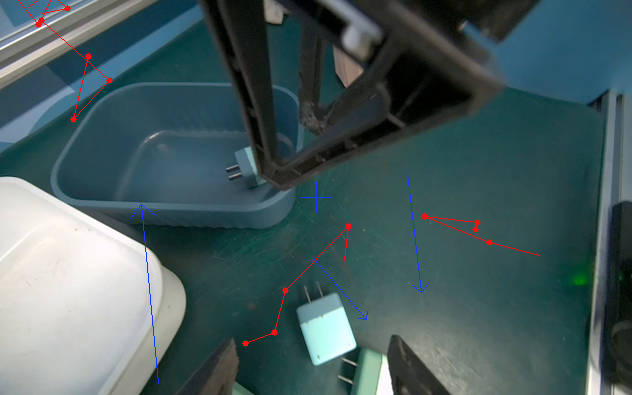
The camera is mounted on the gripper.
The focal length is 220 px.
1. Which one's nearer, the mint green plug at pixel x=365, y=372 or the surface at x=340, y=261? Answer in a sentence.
Between the surface at x=340, y=261 and the mint green plug at pixel x=365, y=372, the nearer to the camera turns out to be the mint green plug at pixel x=365, y=372.
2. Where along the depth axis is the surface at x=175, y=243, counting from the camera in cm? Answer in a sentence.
Relative to the camera, the surface at x=175, y=243 sits at a depth of 24.1 centimetres.
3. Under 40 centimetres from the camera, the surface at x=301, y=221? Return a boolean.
true
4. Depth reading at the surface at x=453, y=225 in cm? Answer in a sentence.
The camera is separated from the surface at x=453, y=225 by 24.9 centimetres.
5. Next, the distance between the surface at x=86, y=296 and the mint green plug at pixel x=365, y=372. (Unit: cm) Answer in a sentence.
From the surface at x=86, y=296 to the mint green plug at pixel x=365, y=372 it is 27.5 centimetres.
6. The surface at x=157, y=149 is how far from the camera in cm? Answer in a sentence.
The range from the camera to the surface at x=157, y=149 is 29.6 centimetres.
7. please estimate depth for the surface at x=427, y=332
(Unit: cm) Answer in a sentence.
From the look of it, the surface at x=427, y=332 is 20.5 centimetres from the camera.
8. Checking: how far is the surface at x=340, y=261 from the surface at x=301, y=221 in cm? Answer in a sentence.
The Euclidean distance from the surface at x=340, y=261 to the surface at x=301, y=221 measures 6.0 centimetres.
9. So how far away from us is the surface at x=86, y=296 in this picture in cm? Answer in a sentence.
Along the camera's viewing axis, the surface at x=86, y=296 is 21.9 centimetres out.
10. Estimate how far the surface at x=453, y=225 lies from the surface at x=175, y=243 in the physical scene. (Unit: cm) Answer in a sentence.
The real-world distance between the surface at x=175, y=243 and the surface at x=453, y=225 is approximately 30.9 centimetres.
